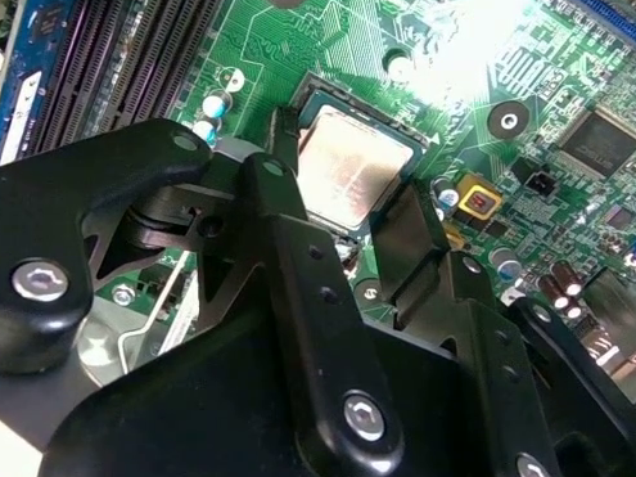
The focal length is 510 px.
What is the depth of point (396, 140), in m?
0.149
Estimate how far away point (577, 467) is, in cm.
9.4
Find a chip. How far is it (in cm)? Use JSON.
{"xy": [599, 143], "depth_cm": 15.5}
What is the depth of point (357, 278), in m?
0.180
